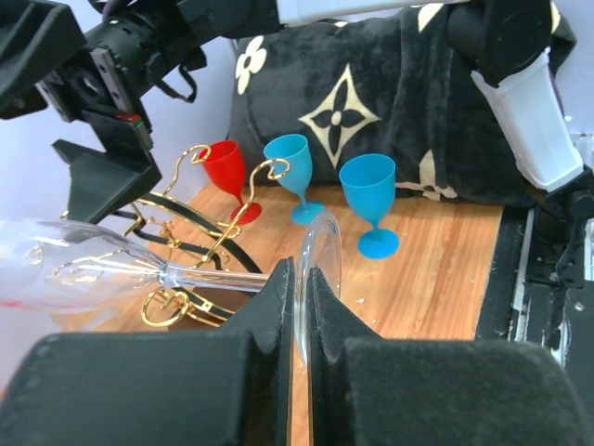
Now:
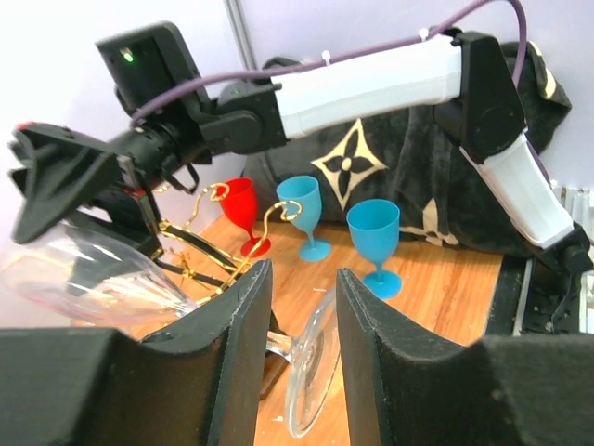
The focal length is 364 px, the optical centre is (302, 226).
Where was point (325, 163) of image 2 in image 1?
[313, 118]
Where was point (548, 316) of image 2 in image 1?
[552, 266]
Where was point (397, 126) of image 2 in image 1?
[389, 73]
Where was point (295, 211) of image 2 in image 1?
[283, 169]
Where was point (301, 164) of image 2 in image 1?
[288, 122]
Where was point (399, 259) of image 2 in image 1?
[396, 217]
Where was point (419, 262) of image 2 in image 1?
[417, 218]
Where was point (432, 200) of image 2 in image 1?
[429, 151]
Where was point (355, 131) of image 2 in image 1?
[344, 81]
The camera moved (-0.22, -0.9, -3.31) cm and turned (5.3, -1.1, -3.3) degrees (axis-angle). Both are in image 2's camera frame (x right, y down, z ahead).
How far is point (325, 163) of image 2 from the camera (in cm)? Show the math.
Match in image 1: (313, 118)
Lens distortion: small
With the camera's turn undone = (313, 118) rotated by (-5.3, 1.1, 3.3) degrees = (325, 155)
Parallax in y = 155 - 163 = -8 px, too small to triangulate
Estimated depth ≈ 72.1 cm
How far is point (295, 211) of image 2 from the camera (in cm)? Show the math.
Match in image 1: (283, 169)
Lens distortion: small
With the camera's turn undone = (283, 169) rotated by (-5.3, 1.1, 3.3) degrees = (292, 202)
Parallax in y = 202 - 211 = -9 px, too small to triangulate
Estimated depth ≈ 70.1 cm
